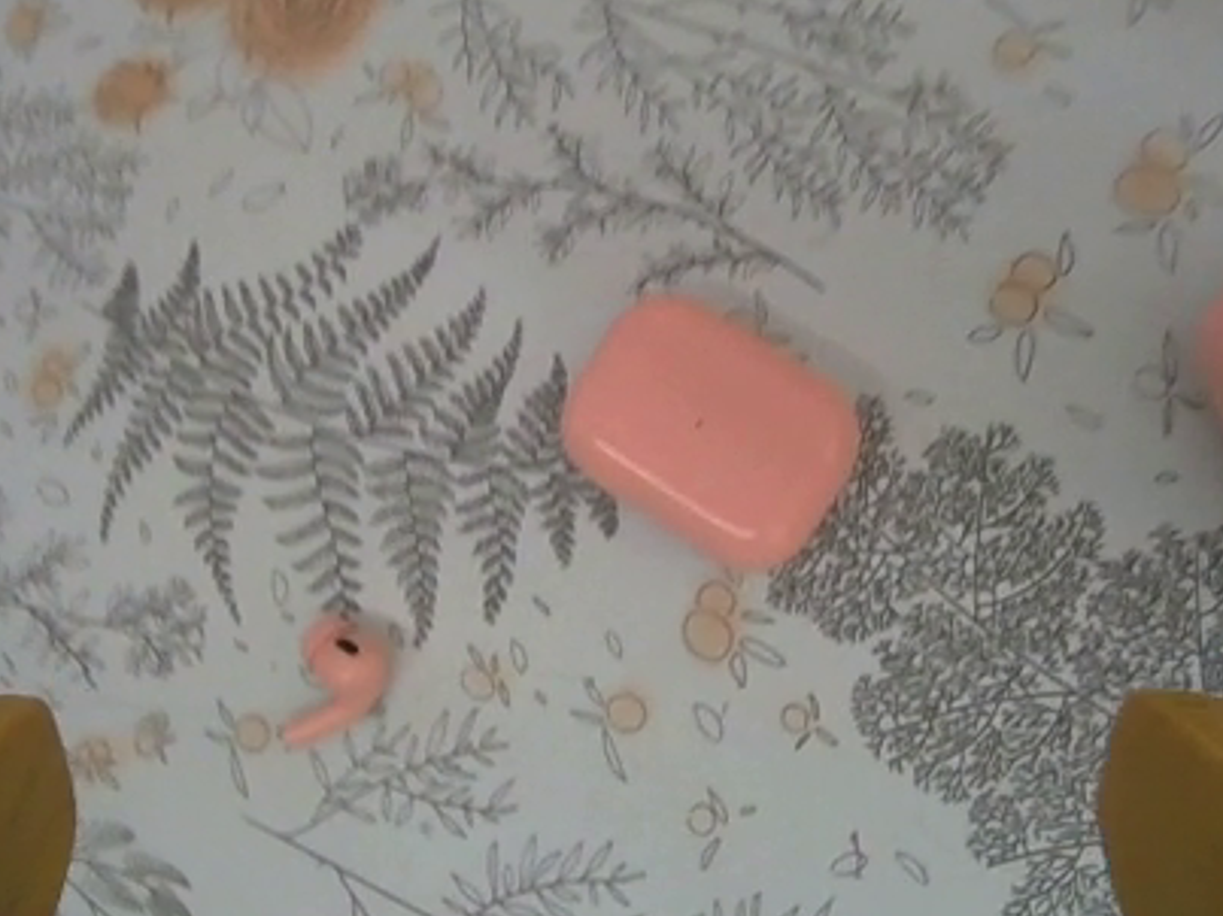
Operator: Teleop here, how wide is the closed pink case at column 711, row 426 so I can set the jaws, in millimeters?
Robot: roughly 59 millimeters
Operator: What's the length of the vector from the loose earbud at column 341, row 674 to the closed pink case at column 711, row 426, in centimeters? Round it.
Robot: roughly 10 centimeters
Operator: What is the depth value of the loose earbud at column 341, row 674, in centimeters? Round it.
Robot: roughly 26 centimeters
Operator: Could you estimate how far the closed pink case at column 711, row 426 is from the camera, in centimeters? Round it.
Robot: roughly 25 centimeters
